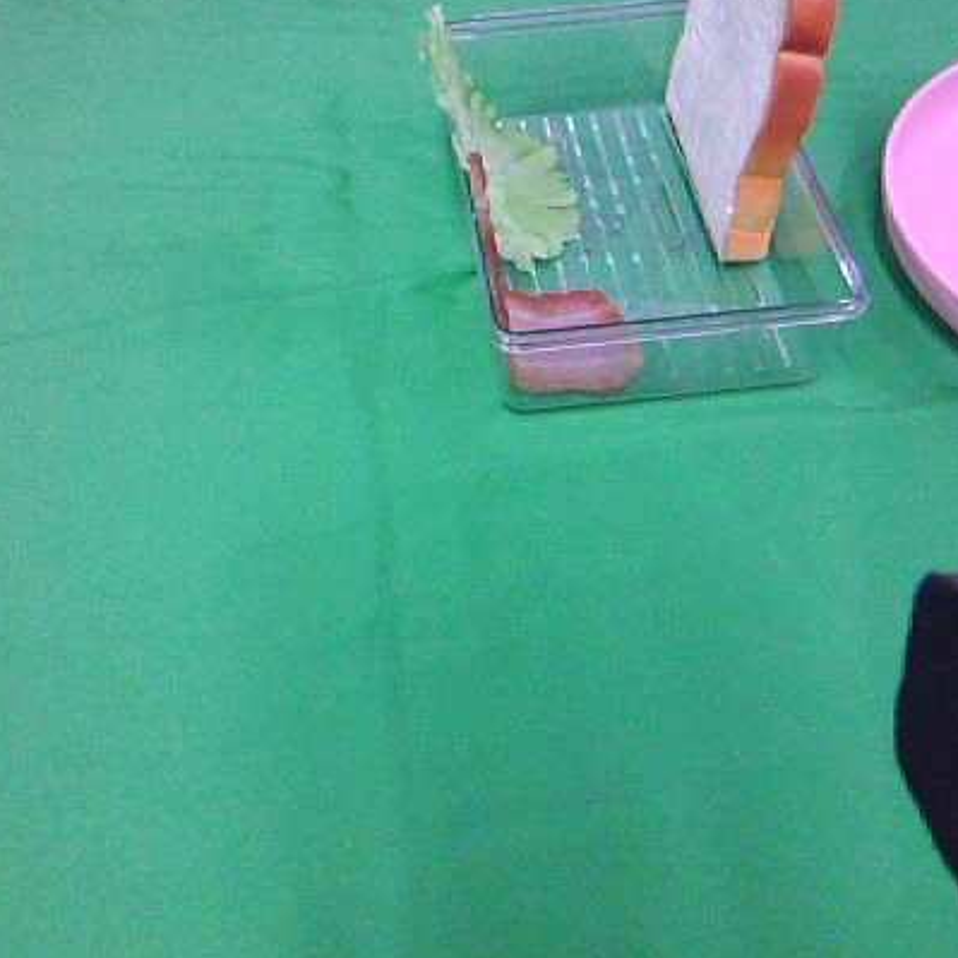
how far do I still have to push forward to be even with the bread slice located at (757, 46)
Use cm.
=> 34.2
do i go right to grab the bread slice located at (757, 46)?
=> Yes.
